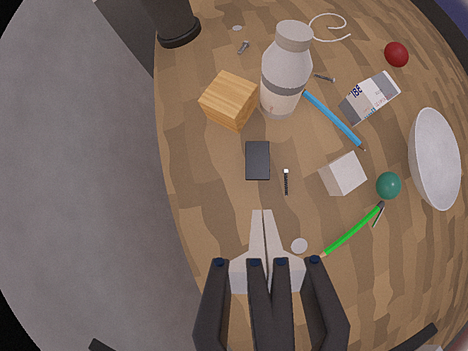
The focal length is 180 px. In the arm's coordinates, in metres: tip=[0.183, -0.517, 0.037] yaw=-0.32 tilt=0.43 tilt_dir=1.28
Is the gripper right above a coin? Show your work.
Coin: at (299, 245)
Spot straight below the gripper: (258, 208)
Gap right in the image ≈ 0.051 m
Gap up in the image ≈ -0.049 m
Image right, in the arm's axes = (cos(yaw), sin(yaw)) = (cos(-0.32), sin(-0.32)) = (0.949, -0.315)
Image up, in the arm's axes = (-sin(yaw), cos(yaw)) = (0.315, 0.949)
Move = gap right · image right + gap up · image up = 0.051 · (0.949, -0.315) + (-0.049) · (0.315, 0.949) = (0.033, -0.063) m
Target = tip + move = (0.183, -0.517) + (0.033, -0.063) = (0.216, -0.580) m
Distance to move = √(0.033² + (-0.063)²) = 0.071 m
Lined up (within 0.02 m)? 0.071 ≥ 0.02, so no
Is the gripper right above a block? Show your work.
Block: at (257, 160)
Spot straight below the gripper: (258, 208)
Gap right in the image ≈ -0.001 m
Gap up in the image ≈ 0.055 m
Image right, in the arm's axes = (cos(yaw), sin(yaw)) = (cos(-0.32), sin(-0.32)) = (0.949, -0.315)
Image up, in the arm's axes = (-sin(yaw), cos(yaw)) = (0.315, 0.949)
Move = gap right · image right + gap up · image up = -0.001 · (0.949, -0.315) + 0.055 · (0.315, 0.949) = (0.016, 0.053) m
Target = tip + move = (0.183, -0.517) + (0.016, 0.053) = (0.199, -0.464) m
Distance to move = √(0.016² + 0.053²) = 0.055 m
Lined up (within 0.02 m)? 0.055 ≥ 0.02, so no
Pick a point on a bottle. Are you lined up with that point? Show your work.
Bottle: at (285, 68)
Spot straight below the gripper: (258, 208)
Gap right in the image ≈ 0.021 m
Gap up in the image ≈ 0.120 m
Image right, in the arm's axes = (cos(yaw), sin(yaw)) = (cos(-0.32), sin(-0.32)) = (0.949, -0.315)
Image up, in the arm's axes = (-sin(yaw), cos(yaw)) = (0.315, 0.949)
Move = gap right · image right + gap up · image up = 0.021 · (0.949, -0.315) + 0.120 · (0.315, 0.949) = (0.058, 0.107) m
Target = tip + move = (0.183, -0.517) + (0.058, 0.107) = (0.241, -0.410) m
Distance to move = √(0.058² + 0.107²) = 0.122 m
Lined up (within 0.02 m)? 0.122 ≥ 0.02, so no
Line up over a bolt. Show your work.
Bolt: at (285, 180)
Spot straight below the gripper: (258, 208)
Gap right in the image ≈ 0.033 m
Gap up in the image ≈ 0.034 m
Image right, in the arm's axes = (cos(yaw), sin(yaw)) = (cos(-0.32), sin(-0.32)) = (0.949, -0.315)
Image up, in the arm's axes = (-sin(yaw), cos(yaw)) = (0.315, 0.949)
Move = gap right · image right + gap up · image up = 0.033 · (0.949, -0.315) + 0.034 · (0.315, 0.949) = (0.042, 0.022) m
Target = tip + move = (0.183, -0.517) + (0.042, 0.022) = (0.225, -0.495) m
Distance to move = √(0.042² + 0.022²) = 0.047 m
Lined up before moving (within 0.02 m)? 0.047 ≥ 0.02, so no
